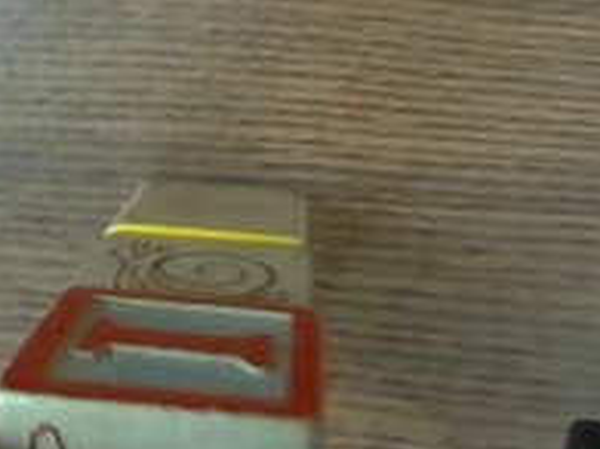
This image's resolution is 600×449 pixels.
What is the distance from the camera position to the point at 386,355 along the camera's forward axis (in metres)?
0.185

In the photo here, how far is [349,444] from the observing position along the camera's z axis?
0.623ft

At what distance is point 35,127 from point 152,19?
0.029 metres

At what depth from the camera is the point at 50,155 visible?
178mm

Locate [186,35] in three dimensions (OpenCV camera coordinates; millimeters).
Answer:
(-20, -33, 172)

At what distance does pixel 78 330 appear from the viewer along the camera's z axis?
0.104m

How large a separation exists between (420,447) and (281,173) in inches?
2.24

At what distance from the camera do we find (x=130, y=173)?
7.01 inches

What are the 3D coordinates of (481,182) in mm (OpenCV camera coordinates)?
(31, -8, 176)

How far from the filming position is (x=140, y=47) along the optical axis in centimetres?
17.3

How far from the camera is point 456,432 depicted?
0.189 meters

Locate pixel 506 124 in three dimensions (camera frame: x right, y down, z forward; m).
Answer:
(0.035, -0.018, 0.173)

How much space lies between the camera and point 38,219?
0.181 metres

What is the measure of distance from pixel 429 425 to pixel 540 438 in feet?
0.066

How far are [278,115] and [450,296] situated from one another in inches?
1.76

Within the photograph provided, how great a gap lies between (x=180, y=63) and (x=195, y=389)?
9.0 cm

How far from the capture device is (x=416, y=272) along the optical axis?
0.181m
